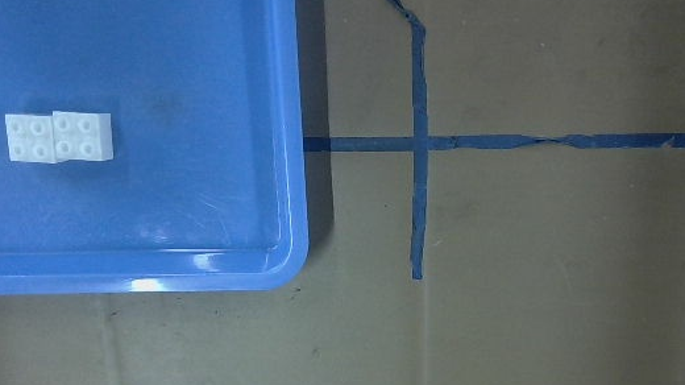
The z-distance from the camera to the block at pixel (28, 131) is 417mm.
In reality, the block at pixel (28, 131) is 31mm wide.
